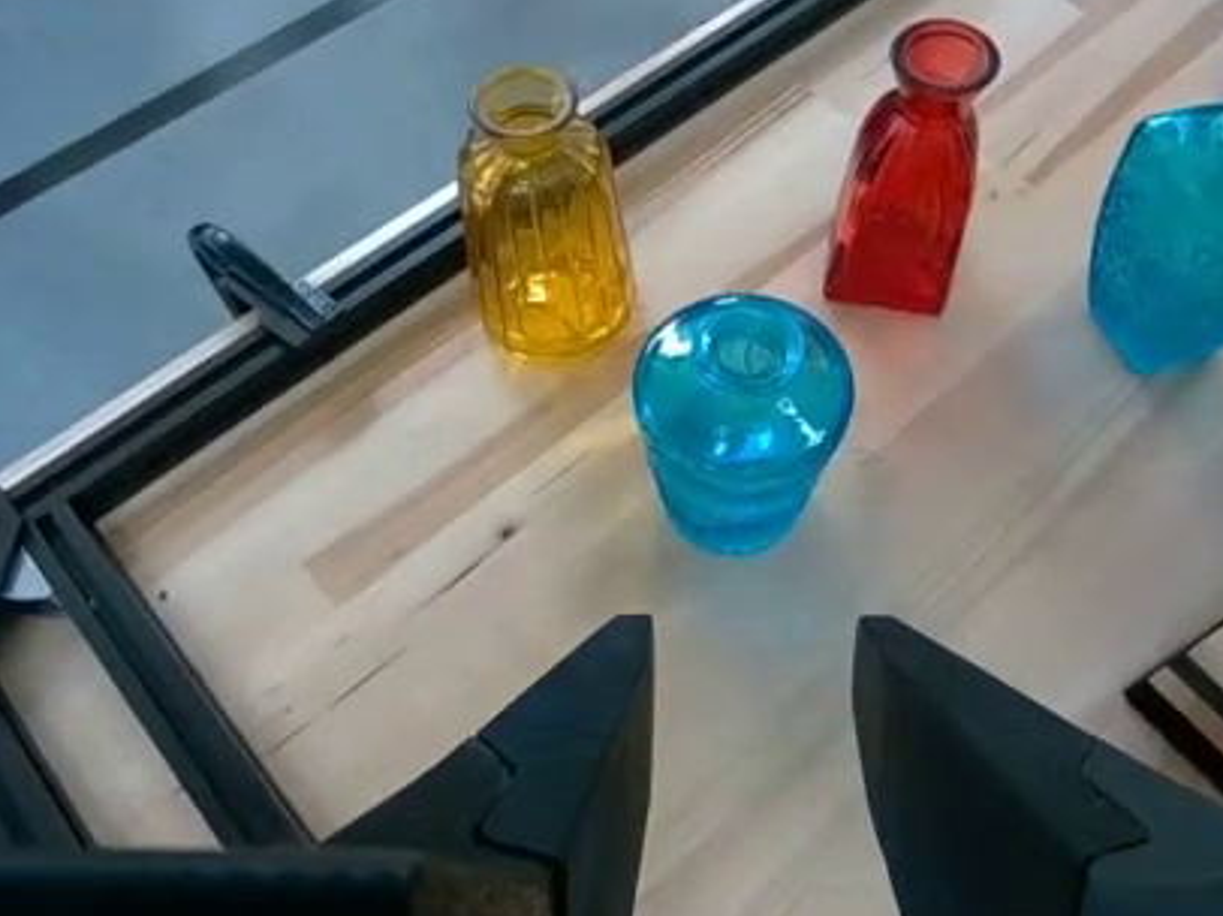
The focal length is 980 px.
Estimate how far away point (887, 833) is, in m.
0.094
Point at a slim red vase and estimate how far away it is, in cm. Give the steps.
Position in the image: (917, 152)
Edge pixels: (880, 305), (951, 21)
Apparent size = √((951 - 880)² + (305 - 21)²) = 293 px
Physical size ≈ 11.2 cm
Depth = focal length × physical size / apparent size = 980 × 11.2 / 293 = 37.5 cm
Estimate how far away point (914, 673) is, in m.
0.088
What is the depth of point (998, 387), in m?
0.398
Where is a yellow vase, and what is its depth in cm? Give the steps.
Position in the image: (546, 254)
Edge pixels: (516, 67), (564, 356)
Apparent size = √((564 - 516)² + (356 - 67)²) = 293 px
Physical size ≈ 10.9 cm
Depth = focal length × physical size / apparent size = 980 × 10.9 / 293 = 36.5 cm
